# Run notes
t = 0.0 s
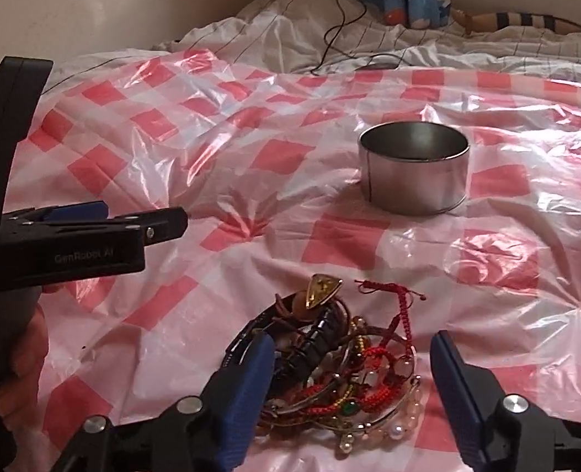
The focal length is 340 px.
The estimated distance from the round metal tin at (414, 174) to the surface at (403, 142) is 76 mm.
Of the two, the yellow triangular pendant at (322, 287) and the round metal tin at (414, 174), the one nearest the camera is the yellow triangular pendant.
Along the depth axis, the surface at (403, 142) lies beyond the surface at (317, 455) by 173 mm.
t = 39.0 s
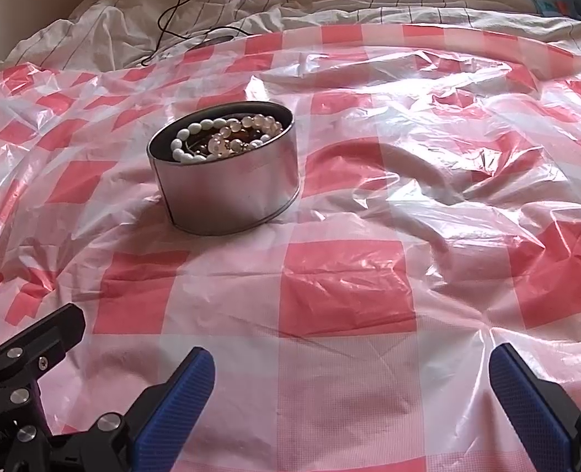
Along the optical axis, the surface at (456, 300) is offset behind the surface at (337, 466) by 39 mm.
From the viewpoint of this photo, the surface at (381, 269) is 152 mm away.
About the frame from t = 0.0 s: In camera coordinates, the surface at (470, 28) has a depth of 709 mm.
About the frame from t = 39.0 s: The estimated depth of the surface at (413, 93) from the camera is 305 mm.
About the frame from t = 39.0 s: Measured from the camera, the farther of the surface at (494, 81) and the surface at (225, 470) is the surface at (494, 81).
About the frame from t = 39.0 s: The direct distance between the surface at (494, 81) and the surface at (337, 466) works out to 409 mm.
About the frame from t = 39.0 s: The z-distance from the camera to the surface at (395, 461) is 95 mm.
